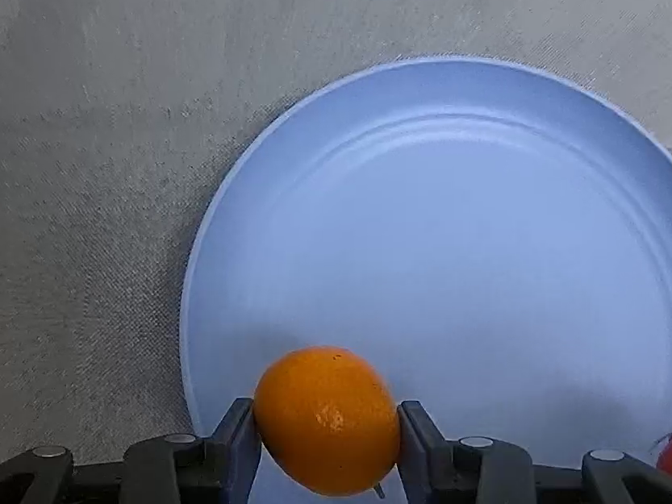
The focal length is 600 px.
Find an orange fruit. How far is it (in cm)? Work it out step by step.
Position in the image: (323, 412)
Edge pixels: (283, 356), (375, 485)
Span in pixels = √((375 - 283)² + (485 - 356)²) = 158 px
True span ≈ 3.6 cm
Distance = focal length · true span / span in pixels = 600 · 3.6 / 158 = 13.7 cm
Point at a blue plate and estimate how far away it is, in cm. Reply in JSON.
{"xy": [467, 222], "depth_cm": 20.5}
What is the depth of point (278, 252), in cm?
19.5
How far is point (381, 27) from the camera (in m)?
0.239
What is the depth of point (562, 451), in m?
0.182
